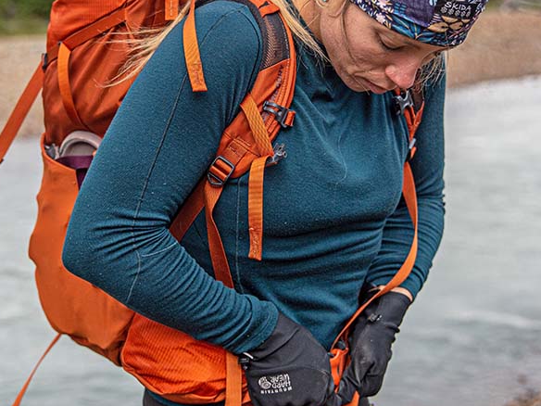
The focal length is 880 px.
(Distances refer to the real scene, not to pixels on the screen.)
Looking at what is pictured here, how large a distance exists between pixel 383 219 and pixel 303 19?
0.38 metres

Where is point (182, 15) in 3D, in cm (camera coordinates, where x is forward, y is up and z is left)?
(129, 28, 13)

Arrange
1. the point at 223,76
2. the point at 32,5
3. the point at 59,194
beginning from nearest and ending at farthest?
the point at 223,76 → the point at 59,194 → the point at 32,5

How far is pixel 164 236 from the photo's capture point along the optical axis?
1.27 m

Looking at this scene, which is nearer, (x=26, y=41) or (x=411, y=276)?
(x=411, y=276)

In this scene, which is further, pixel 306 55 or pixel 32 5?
pixel 32 5

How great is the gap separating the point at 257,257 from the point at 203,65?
34 centimetres

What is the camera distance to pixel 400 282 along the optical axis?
67.1 inches

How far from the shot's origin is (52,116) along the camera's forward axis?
5.00 ft

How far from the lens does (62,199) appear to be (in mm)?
1521

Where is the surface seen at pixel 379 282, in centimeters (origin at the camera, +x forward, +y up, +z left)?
(172, -15, -21)

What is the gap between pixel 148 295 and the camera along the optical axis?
1.28m

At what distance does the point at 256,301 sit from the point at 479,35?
2025 centimetres

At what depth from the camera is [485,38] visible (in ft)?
66.7

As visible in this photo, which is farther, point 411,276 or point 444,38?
point 411,276

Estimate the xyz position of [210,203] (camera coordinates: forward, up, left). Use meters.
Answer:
(1.32, 0.00, 0.09)

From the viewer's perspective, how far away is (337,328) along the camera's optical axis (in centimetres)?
158

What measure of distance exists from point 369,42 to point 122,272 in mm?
502

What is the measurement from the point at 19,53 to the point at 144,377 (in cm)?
1688

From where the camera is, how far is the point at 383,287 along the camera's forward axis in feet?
5.48

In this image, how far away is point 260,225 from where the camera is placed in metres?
1.35

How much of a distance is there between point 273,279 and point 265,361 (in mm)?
134

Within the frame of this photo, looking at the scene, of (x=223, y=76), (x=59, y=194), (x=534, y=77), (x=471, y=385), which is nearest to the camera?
(x=223, y=76)
